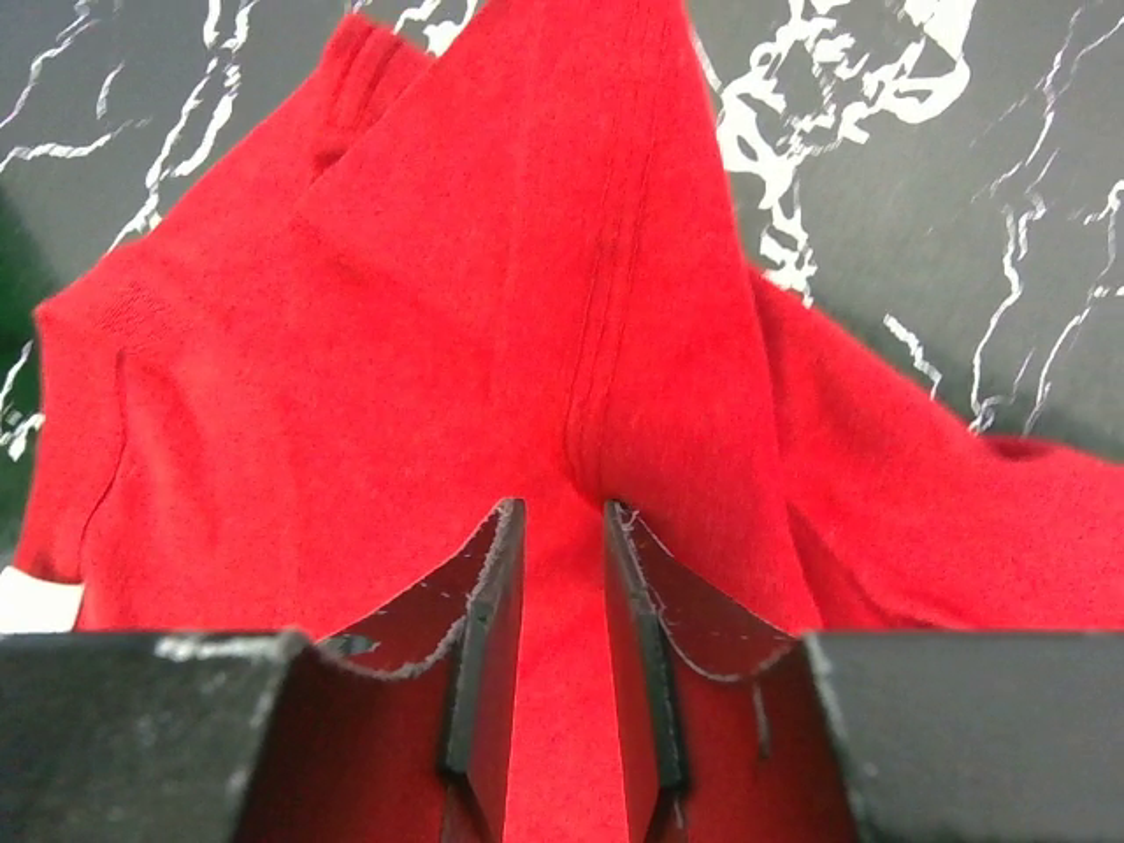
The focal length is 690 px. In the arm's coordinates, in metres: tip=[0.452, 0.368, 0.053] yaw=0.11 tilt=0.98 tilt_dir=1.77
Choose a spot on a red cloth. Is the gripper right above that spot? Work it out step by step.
Red cloth: pixel (462, 288)
Spot straight below the gripper: (575, 515)
Gap right in the picture ≈ -0.027 m
Gap up in the picture ≈ 0.057 m
Picture right, in the arm's axes = (cos(yaw), sin(yaw)) = (cos(0.11), sin(0.11)) = (0.994, 0.110)
Picture up, in the arm's axes = (-sin(yaw), cos(yaw)) = (-0.110, 0.994)
Move = gap right · picture right + gap up · picture up = -0.027 · (0.994, 0.110) + 0.057 · (-0.110, 0.994) = (-0.033, 0.054) m
New position = tip + move = (0.452, 0.368) + (-0.033, 0.054) = (0.419, 0.422) m
Length of the move = √((-0.033)² + 0.054²) = 0.063 m
Lined up (within 0.02 m)? 0.063 ≥ 0.02, so no
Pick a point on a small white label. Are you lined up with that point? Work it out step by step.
Small white label: pixel (37, 605)
Spot straight below the gripper: (575, 515)
Gap right in the picture ≈ -0.156 m
Gap up in the picture ≈ -0.026 m
Picture right, in the arm's axes = (cos(yaw), sin(yaw)) = (cos(0.11), sin(0.11)) = (0.994, 0.110)
Picture up, in the arm's axes = (-sin(yaw), cos(yaw)) = (-0.110, 0.994)
Move = gap right · picture right + gap up · picture up = -0.156 · (0.994, 0.110) + (-0.026) · (-0.110, 0.994) = (-0.152, -0.043) m
New position = tip + move = (0.452, 0.368) + (-0.152, -0.043) = (0.300, 0.325) m
Length of the move = √((-0.152)² + (-0.043)²) = 0.158 m
Lined up (within 0.02 m)? 0.158 ≥ 0.02, so no
